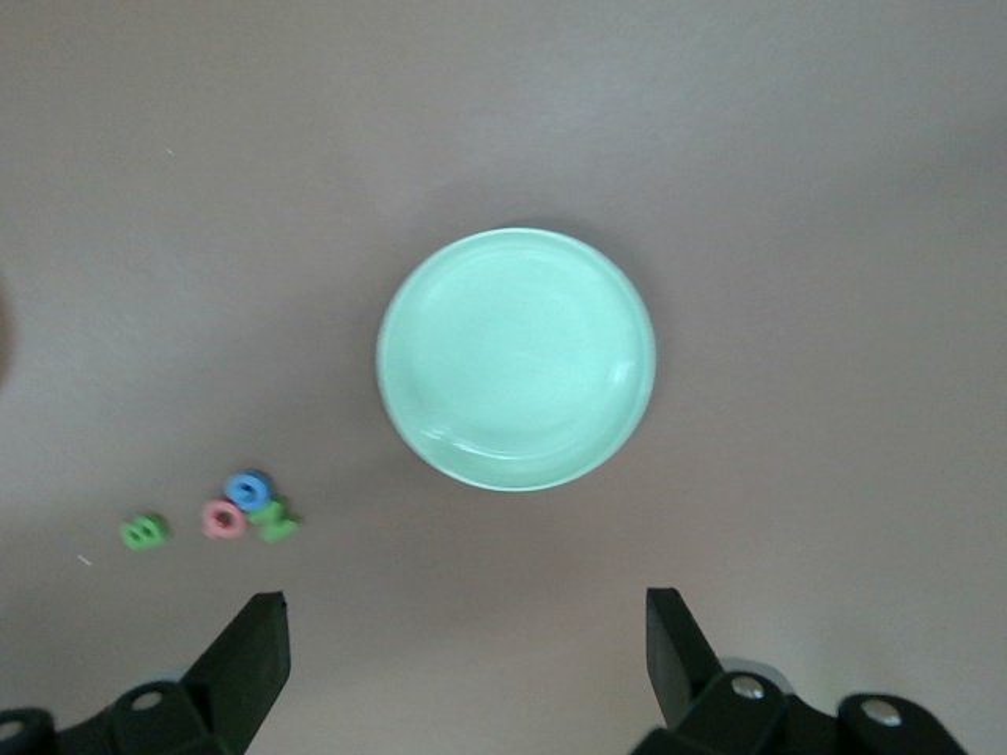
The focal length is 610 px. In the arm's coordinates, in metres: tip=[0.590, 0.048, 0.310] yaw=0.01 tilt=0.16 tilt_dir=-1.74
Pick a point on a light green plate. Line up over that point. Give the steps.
Light green plate: at (515, 342)
Going straight down, the gripper lands at: (500, 347)
Error right in the picture ~ 0.011 m
Error up in the picture ~ 0.003 m
Picture right, in the arm's axes = (cos(yaw), sin(yaw)) = (cos(0.01), sin(0.01)) = (1.000, 0.010)
Picture up, in the arm's axes = (-sin(yaw), cos(yaw)) = (-0.010, 1.000)
Move = error right * picture right + error up * picture up = 0.011 * (1.000, 0.010) + 0.003 * (-0.010, 1.000) = (0.011, 0.003) m
Target = tip + move = (0.590, 0.048) + (0.011, 0.003) = (0.601, 0.051) m
Distance to move = sqrt(0.011**2 + 0.003**2) = 0.011 m
Already lined up (within 0.02 m)? 0.011 < 0.02, so yes
